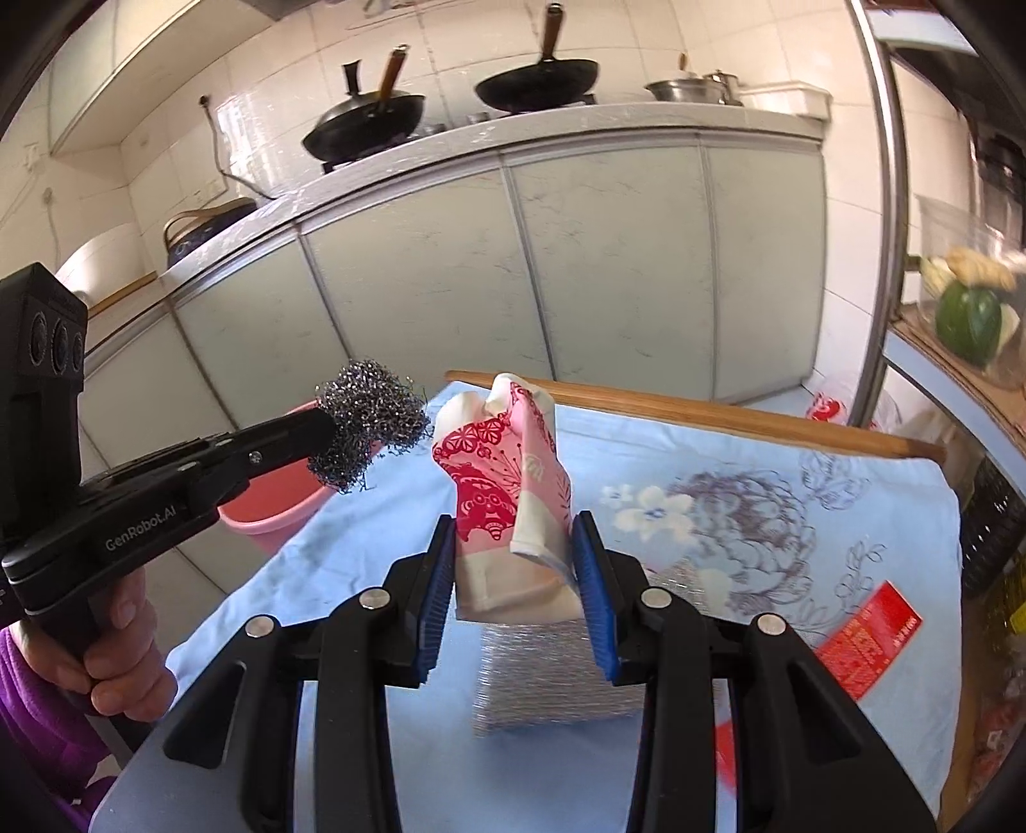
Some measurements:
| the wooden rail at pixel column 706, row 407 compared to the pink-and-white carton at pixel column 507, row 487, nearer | the pink-and-white carton |
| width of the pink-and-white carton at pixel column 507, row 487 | 3.7 cm |
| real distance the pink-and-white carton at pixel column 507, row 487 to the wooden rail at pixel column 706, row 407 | 24.8 cm |
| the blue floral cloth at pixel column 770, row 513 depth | 22.0 cm |
